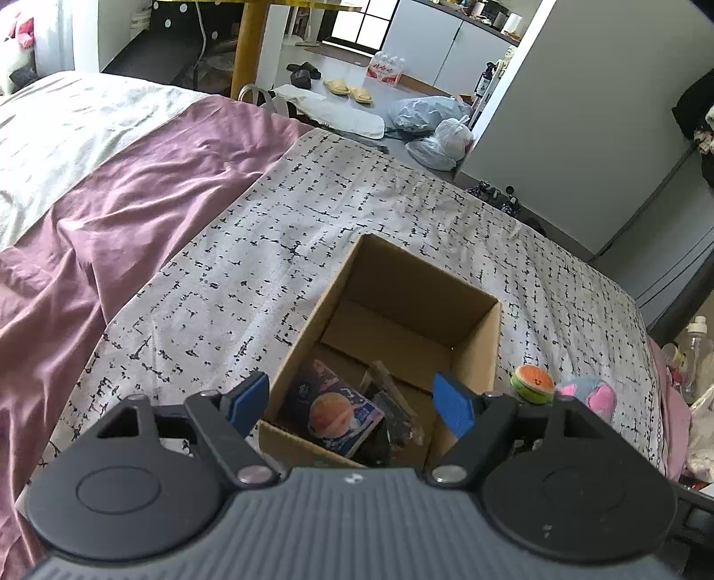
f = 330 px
So which is further, pixel 477,270 or the bedspread located at 268,267?
pixel 477,270
Point to the dark crinkly wrapper.
393,424
Find the tissue pack. Give the pixel, then the depth in metres.
335,412, 0.24 metres
